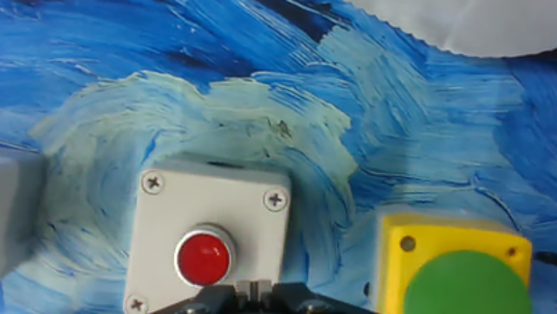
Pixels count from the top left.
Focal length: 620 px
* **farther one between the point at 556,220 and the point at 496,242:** the point at 556,220
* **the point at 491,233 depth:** 0.319 meters
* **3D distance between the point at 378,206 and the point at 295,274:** 0.065 meters
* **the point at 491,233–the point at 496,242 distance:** 0.005 meters
